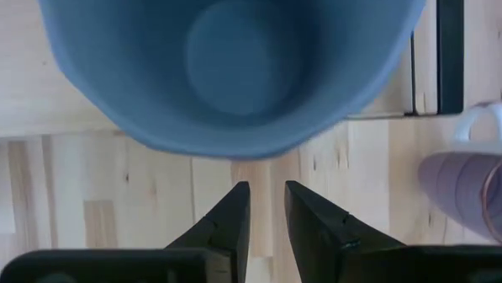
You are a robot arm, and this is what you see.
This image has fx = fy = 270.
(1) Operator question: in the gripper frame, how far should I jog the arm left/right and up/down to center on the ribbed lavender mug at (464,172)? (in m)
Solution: Right: 0.171 metres, down: 0.042 metres
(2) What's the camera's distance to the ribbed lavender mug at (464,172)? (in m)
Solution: 0.218 metres
